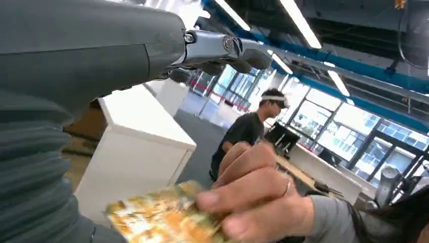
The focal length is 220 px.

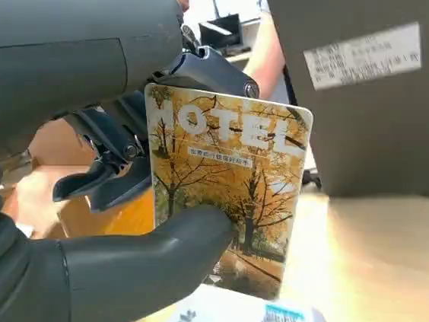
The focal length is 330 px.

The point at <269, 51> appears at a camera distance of 606 mm.
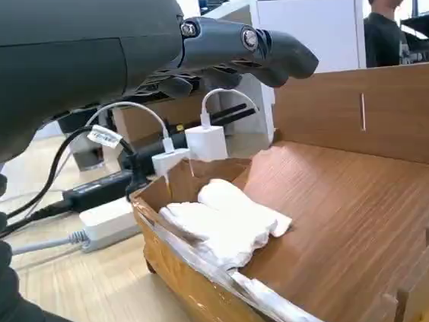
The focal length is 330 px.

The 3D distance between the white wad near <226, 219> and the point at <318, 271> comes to 71 mm.
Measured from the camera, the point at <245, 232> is 211 mm away.
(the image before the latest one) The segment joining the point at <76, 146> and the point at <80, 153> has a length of 8 mm.
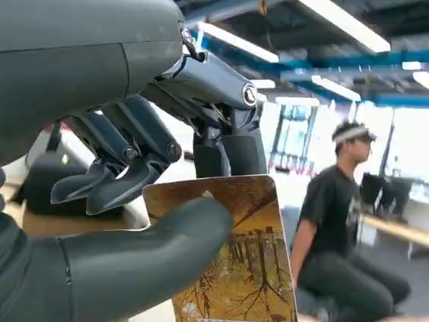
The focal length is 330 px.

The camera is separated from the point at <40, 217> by 663 mm.
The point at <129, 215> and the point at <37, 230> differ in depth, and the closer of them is the point at <37, 230>.
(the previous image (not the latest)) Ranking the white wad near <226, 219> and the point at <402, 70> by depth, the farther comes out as the white wad near <226, 219>.
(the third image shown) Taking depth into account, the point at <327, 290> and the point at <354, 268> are 19 mm apart.
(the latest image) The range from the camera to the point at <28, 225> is 645 mm.
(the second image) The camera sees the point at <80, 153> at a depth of 336 mm.
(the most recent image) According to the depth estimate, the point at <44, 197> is 673 mm from the camera.
